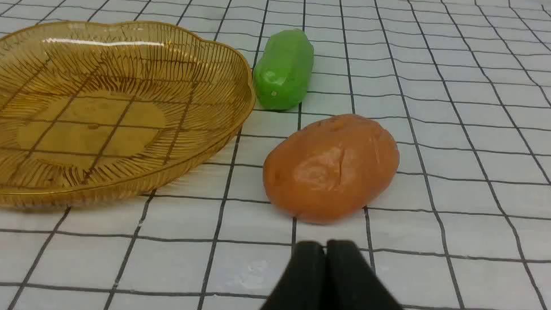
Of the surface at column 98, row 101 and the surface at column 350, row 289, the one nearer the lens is the surface at column 350, row 289.
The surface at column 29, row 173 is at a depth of 37 cm.
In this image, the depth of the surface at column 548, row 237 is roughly 33 cm.
